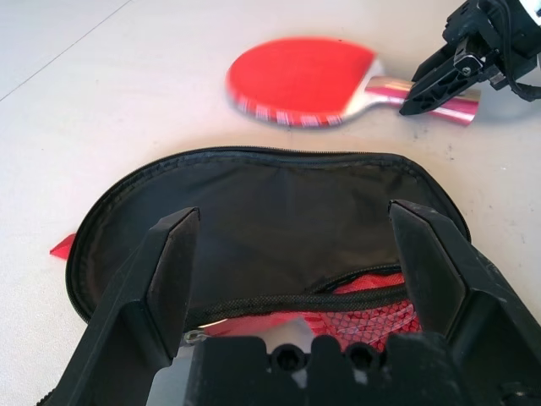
- Tell me if point (336, 320) is beyond 0.3 m from the camera. Return a boolean.
- False
- Length of the straight line joining point (398, 288) and point (122, 55)? Roughly is fine.
- Roughly 0.43 m
- distance camera point (365, 156)
Roughly is fine.
- Roughly 0.28 m
- Which has the larger distance to the camera, point (122, 55) or point (222, 242)?
- Point (122, 55)
- what depth is point (242, 355) at
Roughly is fine.
- Roughly 0.06 m
- Need depth of point (398, 288) from the camera. Roughly is fine.
- Roughly 0.20 m
- From where this photo was taken, how far away is point (96, 370)? Roughly is fine.
- Roughly 0.06 m
